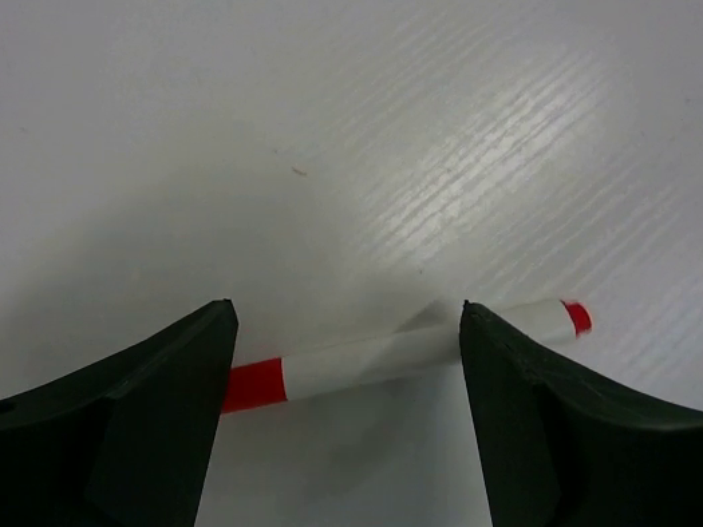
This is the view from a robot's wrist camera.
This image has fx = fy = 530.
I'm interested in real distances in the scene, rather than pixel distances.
Euclidean the spot at pixel (x=469, y=479)–the spot at pixel (x=335, y=107) = 11.9 cm
distance from camera to the spot at pixel (x=663, y=55) = 15.9 cm
estimated depth of the spot at pixel (x=253, y=483) = 15.6 cm
lens-to-spot at pixel (x=469, y=479) distance = 16.1 cm
